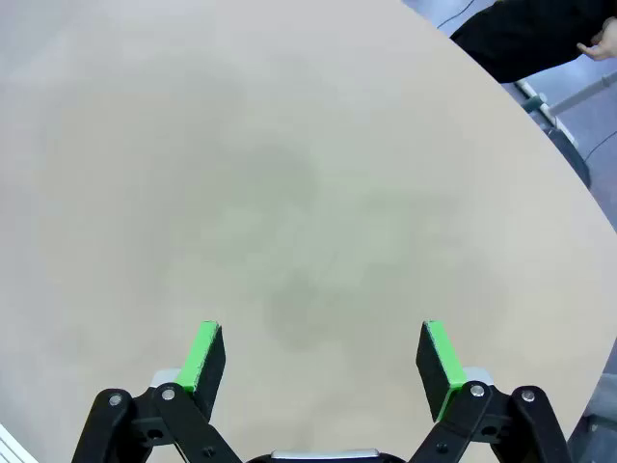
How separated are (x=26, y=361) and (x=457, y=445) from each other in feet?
1.036

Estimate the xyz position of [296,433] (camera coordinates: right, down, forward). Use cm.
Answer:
(-1.1, 15.3, 24.6)

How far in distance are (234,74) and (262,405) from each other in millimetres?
270

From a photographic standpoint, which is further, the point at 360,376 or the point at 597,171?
the point at 597,171

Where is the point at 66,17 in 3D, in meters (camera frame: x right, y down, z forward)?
(-0.261, -0.236, 0.251)

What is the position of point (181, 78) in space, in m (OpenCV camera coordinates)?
(-0.110, -0.137, 0.264)

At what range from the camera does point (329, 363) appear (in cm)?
25.7

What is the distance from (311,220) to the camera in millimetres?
268

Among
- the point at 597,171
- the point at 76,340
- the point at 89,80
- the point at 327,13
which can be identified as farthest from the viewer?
the point at 597,171

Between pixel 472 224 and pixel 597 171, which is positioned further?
pixel 597 171

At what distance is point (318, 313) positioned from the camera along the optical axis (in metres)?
0.261

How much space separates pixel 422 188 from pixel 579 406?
1.121 ft

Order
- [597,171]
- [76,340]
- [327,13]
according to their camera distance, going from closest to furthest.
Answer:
[76,340] → [327,13] → [597,171]

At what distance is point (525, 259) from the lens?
30.1 centimetres

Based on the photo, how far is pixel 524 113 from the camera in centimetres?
32.7

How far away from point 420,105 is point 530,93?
160.0 cm

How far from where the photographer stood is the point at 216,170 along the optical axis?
0.854 feet

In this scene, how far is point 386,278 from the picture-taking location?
27.3 cm

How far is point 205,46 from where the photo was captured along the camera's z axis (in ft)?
0.889

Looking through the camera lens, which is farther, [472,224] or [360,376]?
[472,224]

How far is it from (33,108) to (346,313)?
34.1cm

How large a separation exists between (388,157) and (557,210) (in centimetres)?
21.3

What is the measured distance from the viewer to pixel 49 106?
24.0 centimetres
